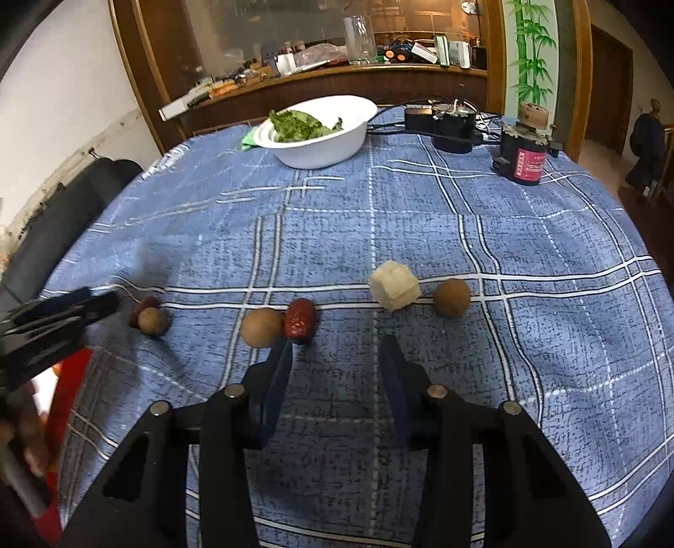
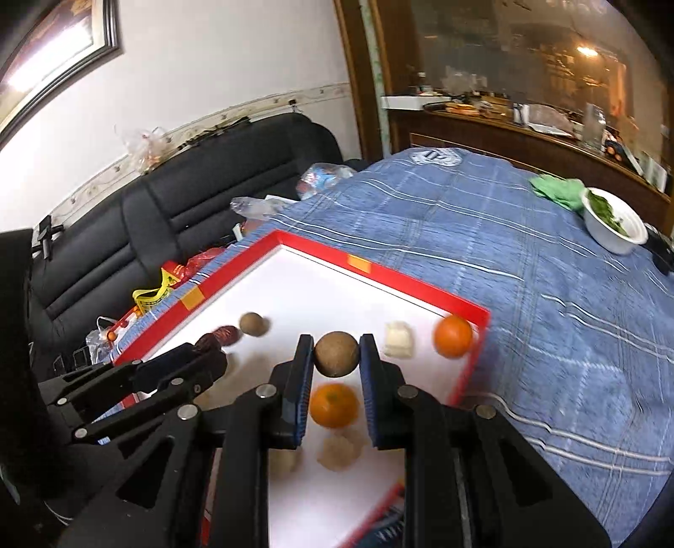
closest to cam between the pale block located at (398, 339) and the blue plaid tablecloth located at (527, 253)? That's the pale block.
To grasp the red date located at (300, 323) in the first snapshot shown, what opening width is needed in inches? Somewhere near 0.7 inches.
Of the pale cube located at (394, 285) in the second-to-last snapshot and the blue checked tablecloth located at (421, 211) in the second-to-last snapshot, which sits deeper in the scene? The blue checked tablecloth.
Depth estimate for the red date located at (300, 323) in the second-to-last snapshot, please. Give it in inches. Roughly 5.3 inches.
